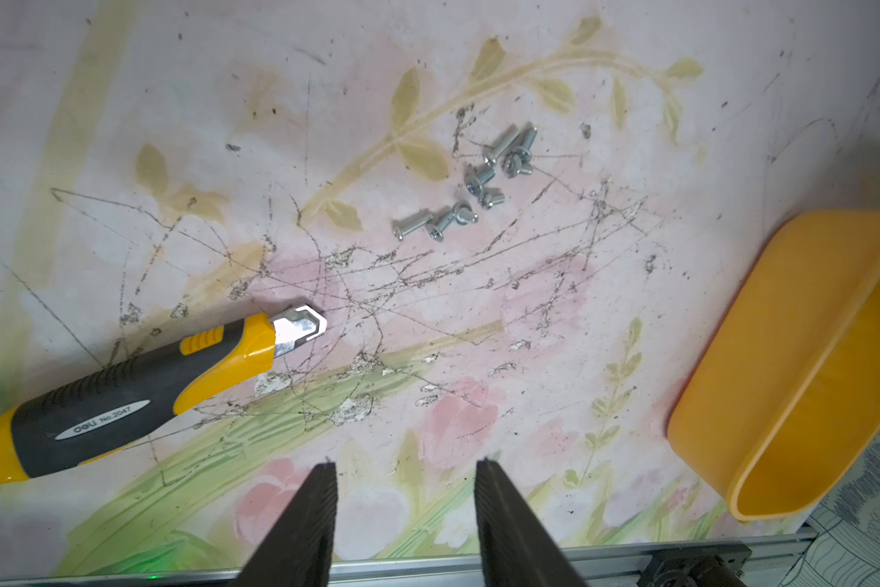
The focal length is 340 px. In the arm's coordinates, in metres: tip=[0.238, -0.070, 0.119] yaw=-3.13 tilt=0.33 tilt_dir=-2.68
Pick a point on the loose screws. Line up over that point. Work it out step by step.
Loose screws: at (471, 181)
Spot straight below the gripper: (351, 326)
Offset right in the image: about 0.069 m
Offset up in the image: about 0.073 m
Image right, in the arm's axes = (cos(yaw), sin(yaw)) = (cos(-3.13), sin(-3.13)) = (-1.000, -0.012)
Image up, in the arm's axes = (-sin(yaw), cos(yaw)) = (0.012, -1.000)
Move = offset right * image right + offset up * image up = 0.069 * (-1.000, -0.012) + 0.073 * (0.012, -1.000) = (-0.068, -0.074) m
New position = tip + move = (0.238, -0.070) + (-0.068, -0.074) = (0.170, -0.144) m
Distance to move = sqrt((-0.068)^2 + (-0.074)^2) = 0.100 m
Lined up to begin with (within 0.02 m)? 0.100 >= 0.02, so no
